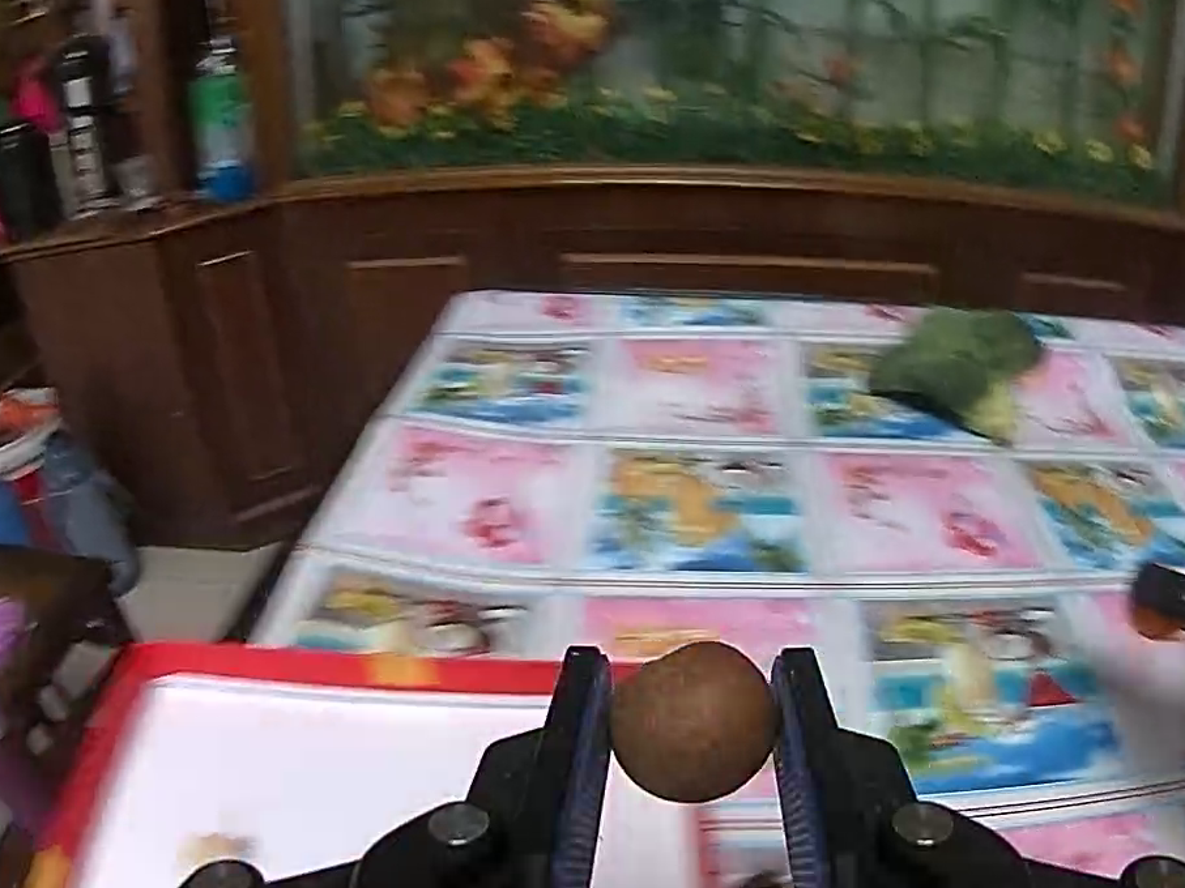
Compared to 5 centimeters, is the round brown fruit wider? no
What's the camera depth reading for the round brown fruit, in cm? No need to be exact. 11
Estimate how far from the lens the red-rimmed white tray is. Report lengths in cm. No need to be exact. 30
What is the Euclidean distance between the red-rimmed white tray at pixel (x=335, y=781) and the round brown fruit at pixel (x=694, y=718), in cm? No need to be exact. 26
